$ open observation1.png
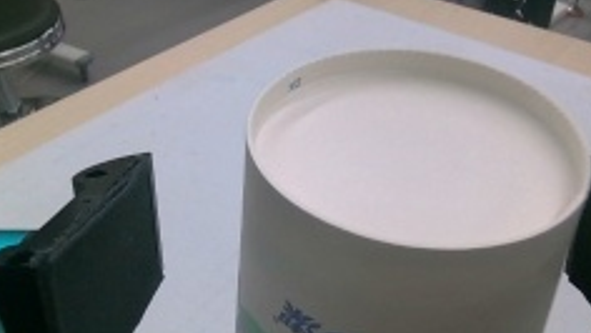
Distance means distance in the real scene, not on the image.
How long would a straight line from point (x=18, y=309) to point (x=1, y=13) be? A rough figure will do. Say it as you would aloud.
one hundred eighteen centimetres

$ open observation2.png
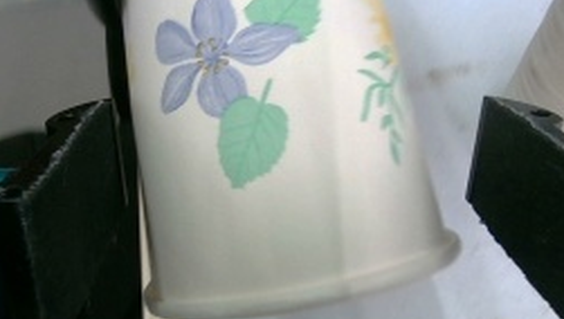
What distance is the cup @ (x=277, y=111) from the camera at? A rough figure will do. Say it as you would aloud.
nine centimetres

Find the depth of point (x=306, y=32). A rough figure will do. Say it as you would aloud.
ten centimetres

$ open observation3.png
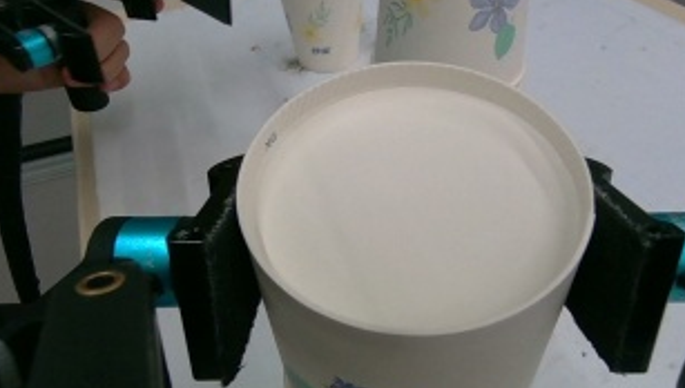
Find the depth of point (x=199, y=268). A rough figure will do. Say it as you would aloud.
eight centimetres

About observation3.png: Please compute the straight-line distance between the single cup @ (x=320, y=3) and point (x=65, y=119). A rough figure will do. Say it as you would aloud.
one hundred thirty-eight centimetres

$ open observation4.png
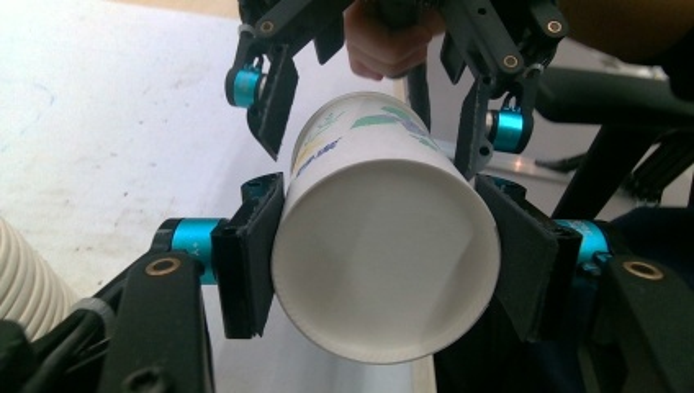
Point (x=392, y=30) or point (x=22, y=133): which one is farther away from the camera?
point (x=22, y=133)

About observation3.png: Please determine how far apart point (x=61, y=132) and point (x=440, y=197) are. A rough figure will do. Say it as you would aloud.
one hundred fifty-nine centimetres

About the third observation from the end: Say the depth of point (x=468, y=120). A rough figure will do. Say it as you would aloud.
twenty-four centimetres

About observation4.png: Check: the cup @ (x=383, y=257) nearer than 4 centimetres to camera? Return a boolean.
false

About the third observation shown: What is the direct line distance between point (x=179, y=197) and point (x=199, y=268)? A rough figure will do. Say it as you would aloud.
twenty-five centimetres

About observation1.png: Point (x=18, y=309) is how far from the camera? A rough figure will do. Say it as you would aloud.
seven centimetres

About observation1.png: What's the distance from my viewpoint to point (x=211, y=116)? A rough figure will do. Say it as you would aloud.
forty-two centimetres

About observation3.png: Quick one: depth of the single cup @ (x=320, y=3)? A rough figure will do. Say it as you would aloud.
thirty-six centimetres

